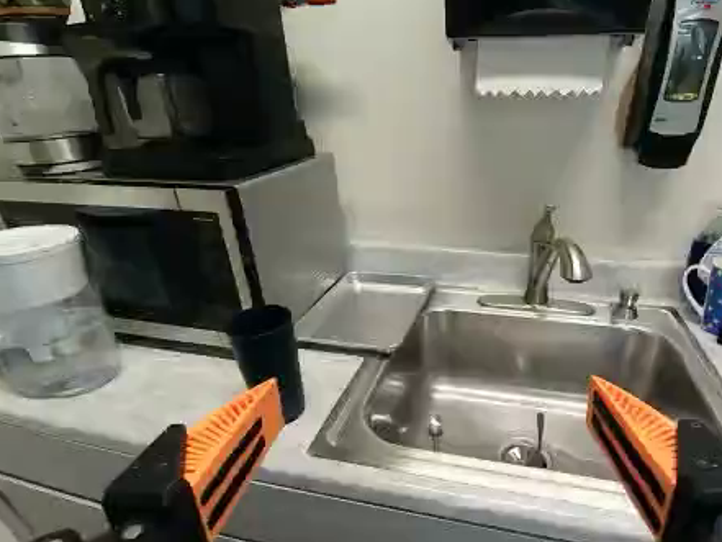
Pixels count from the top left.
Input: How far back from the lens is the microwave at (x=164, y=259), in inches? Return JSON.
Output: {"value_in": 28}
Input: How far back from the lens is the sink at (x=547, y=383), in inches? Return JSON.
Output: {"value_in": 32}
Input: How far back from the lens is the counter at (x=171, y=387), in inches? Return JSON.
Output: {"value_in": 28}
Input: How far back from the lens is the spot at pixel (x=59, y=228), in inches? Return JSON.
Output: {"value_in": 28}
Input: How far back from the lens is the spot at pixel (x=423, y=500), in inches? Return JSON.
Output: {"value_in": 18}
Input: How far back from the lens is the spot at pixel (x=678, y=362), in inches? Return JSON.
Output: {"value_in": 24}
